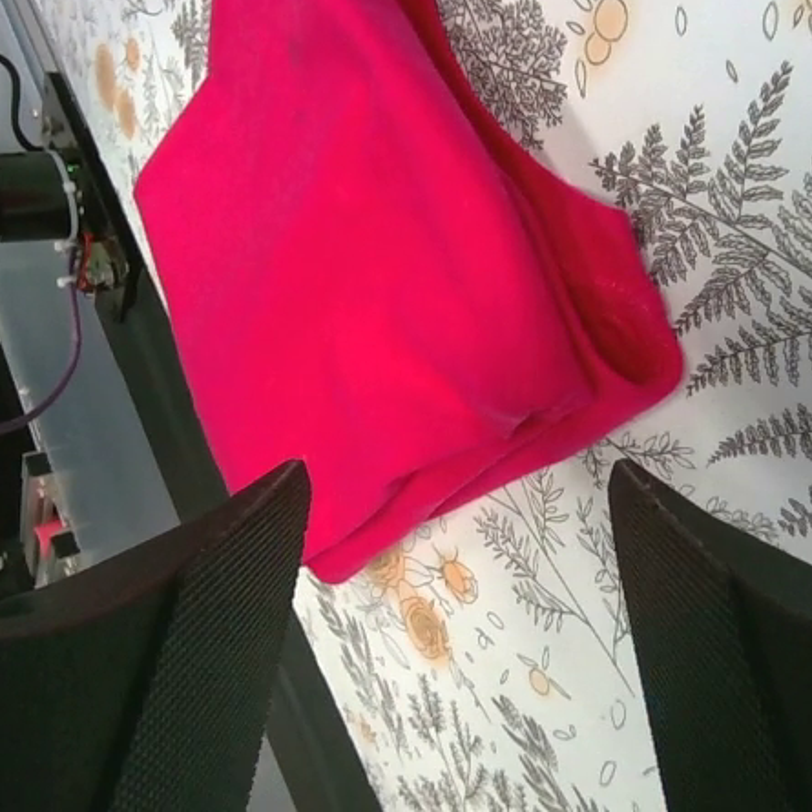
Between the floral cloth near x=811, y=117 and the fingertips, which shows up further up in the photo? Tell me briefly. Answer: The floral cloth near x=811, y=117 is further up in the photo.
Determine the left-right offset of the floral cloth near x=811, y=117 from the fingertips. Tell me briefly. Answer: 7.3 centimetres right, approximately.
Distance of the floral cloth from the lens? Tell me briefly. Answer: 14.7 centimetres, roughly.
